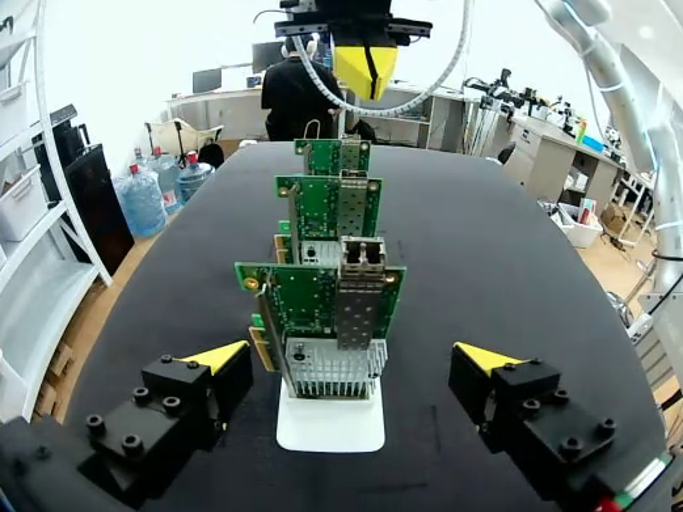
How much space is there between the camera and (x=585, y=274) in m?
0.315

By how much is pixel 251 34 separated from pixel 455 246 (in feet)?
10.286

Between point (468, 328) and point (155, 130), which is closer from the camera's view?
point (468, 328)

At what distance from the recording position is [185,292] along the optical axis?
10.82 inches

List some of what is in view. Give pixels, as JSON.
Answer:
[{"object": "network port", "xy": [361, 256]}]

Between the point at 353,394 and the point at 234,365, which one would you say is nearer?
the point at 234,365

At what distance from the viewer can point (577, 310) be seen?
262 mm

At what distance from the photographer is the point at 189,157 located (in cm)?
138.7

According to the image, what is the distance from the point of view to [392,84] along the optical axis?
2.204 m

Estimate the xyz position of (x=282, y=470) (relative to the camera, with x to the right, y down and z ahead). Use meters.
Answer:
(-0.044, 0.156, 0.152)

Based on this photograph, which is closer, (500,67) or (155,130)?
(155,130)

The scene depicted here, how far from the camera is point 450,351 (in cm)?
23.5

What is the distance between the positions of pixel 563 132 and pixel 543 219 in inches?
89.62

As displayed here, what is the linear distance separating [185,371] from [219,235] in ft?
1.044

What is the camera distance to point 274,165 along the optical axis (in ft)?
1.765

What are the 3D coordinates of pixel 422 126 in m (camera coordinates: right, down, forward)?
(0.835, -1.338, 2.538)

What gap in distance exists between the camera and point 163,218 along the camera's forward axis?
61.59 inches

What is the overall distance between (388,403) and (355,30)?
0.306m
